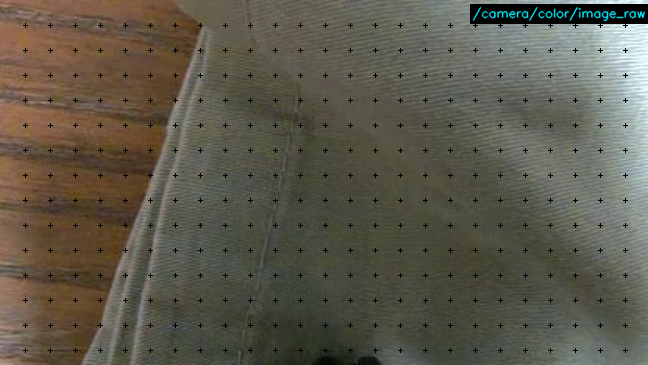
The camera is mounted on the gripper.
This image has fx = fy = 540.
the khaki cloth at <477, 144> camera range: 10 cm
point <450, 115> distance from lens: 10 cm
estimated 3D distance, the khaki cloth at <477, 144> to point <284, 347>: 5 cm
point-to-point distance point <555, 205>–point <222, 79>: 7 cm
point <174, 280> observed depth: 9 cm
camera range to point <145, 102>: 9 cm
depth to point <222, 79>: 10 cm
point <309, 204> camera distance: 10 cm
